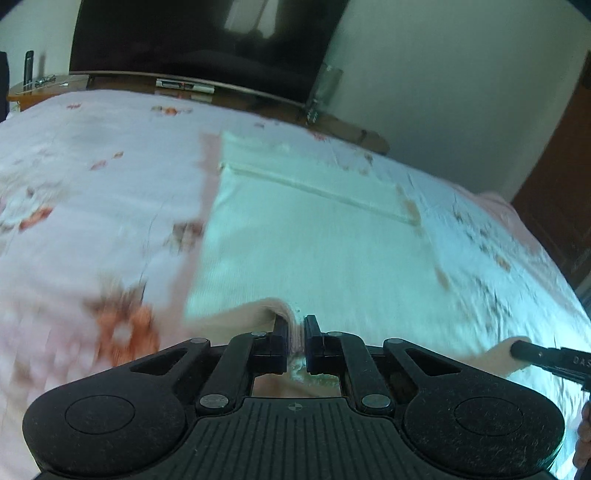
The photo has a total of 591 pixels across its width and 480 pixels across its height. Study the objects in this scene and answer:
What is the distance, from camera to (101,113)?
0.423m

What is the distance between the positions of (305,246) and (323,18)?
40.78 inches

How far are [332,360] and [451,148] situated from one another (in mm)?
1784

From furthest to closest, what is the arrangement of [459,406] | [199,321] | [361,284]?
[361,284]
[199,321]
[459,406]

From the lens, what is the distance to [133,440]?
41 mm

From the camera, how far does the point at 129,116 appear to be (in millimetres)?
448

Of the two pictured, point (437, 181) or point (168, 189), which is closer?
point (168, 189)

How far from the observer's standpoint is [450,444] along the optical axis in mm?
41

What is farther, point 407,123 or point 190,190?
point 407,123

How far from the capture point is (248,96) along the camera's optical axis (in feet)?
3.456

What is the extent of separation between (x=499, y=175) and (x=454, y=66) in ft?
2.915

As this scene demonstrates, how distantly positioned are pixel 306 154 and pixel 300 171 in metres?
0.125

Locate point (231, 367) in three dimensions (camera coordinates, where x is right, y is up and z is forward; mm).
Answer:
(-20, -34, 77)

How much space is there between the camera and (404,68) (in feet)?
3.723

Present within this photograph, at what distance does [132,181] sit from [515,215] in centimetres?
123.9

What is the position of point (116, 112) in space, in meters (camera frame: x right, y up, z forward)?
(-0.388, 0.307, 0.445)

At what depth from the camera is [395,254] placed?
0.385 m

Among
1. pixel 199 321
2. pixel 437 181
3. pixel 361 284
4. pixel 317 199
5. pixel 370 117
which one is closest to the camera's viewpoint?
pixel 199 321

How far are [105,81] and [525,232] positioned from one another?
74.19 inches

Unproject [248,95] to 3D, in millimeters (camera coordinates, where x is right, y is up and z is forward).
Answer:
(-209, 694, 1053)

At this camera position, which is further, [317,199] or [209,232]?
[317,199]

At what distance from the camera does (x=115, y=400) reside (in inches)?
2.03

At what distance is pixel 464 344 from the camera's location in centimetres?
29.2
